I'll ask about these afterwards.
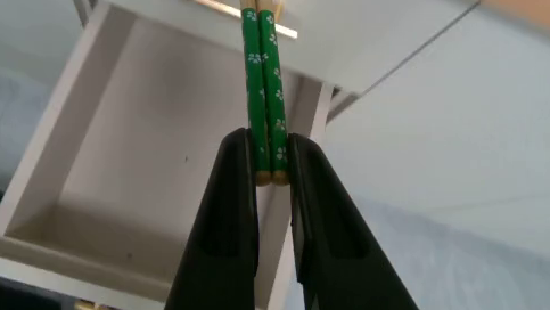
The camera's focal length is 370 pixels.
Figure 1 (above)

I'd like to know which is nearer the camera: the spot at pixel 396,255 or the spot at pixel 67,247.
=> The spot at pixel 67,247.
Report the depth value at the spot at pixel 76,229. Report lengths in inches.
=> 20.0 inches.
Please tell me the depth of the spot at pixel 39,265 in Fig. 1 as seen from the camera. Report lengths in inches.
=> 15.4 inches.
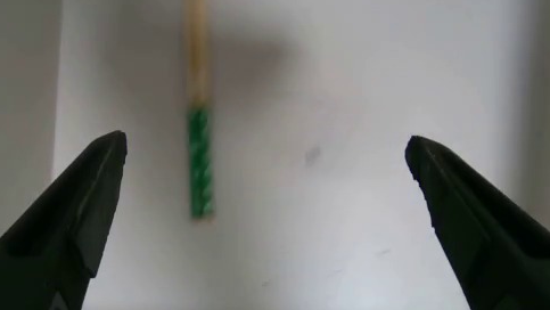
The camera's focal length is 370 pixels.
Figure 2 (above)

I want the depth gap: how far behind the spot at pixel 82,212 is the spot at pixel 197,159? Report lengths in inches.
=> 5.7 inches.
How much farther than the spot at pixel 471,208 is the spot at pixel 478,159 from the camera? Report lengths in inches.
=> 6.3 inches.
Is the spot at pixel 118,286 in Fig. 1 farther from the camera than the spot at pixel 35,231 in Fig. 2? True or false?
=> True.
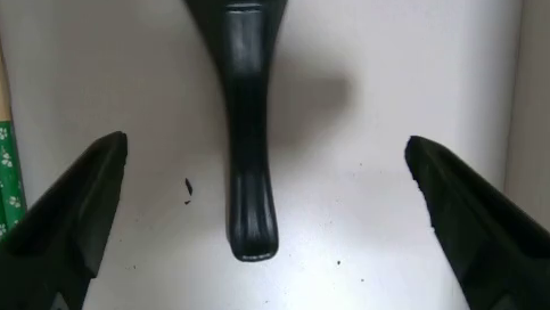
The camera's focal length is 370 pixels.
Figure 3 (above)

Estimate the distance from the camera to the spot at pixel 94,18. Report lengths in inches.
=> 5.3 inches.
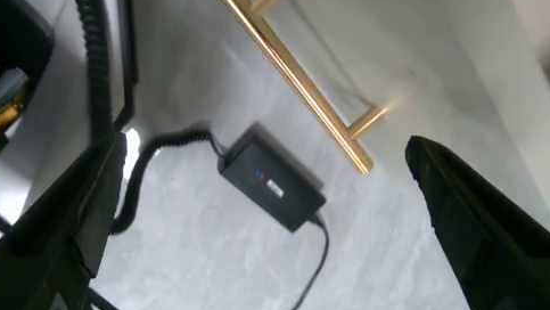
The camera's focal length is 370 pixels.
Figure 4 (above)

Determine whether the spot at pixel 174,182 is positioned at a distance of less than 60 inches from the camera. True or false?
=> True.
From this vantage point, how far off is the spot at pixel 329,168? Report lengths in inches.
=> 28.7 inches.
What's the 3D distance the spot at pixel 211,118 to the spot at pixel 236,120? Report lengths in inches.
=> 1.8 inches.
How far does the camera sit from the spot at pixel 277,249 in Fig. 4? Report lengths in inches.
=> 31.4 inches.
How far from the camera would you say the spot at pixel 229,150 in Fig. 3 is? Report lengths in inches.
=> 6.0 inches.
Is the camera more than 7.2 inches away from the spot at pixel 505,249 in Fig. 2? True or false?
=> False.
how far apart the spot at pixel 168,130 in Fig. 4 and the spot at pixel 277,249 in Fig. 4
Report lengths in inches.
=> 13.7 inches.
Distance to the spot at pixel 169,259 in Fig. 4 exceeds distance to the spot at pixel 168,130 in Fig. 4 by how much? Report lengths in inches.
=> 4.9 inches.
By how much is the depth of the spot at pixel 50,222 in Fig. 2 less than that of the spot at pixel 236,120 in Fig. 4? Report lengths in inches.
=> 22.8 inches.
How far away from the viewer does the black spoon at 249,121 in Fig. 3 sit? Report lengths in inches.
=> 5.8 inches.
